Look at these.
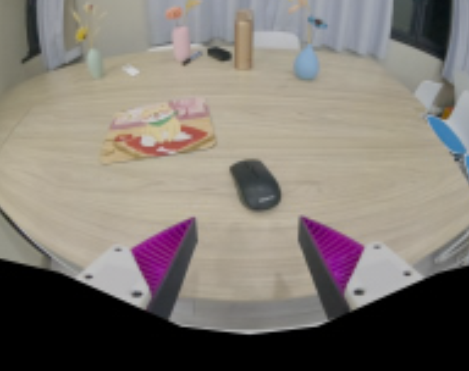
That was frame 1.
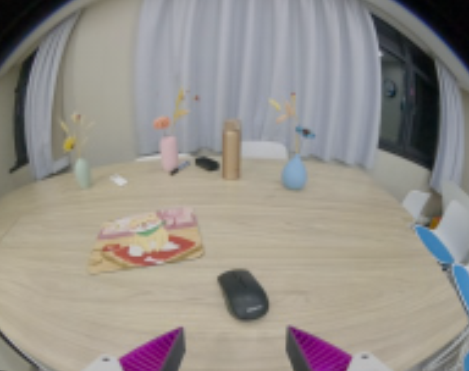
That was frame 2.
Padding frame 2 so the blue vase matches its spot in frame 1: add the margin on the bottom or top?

bottom

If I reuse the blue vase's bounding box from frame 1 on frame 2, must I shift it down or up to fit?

down

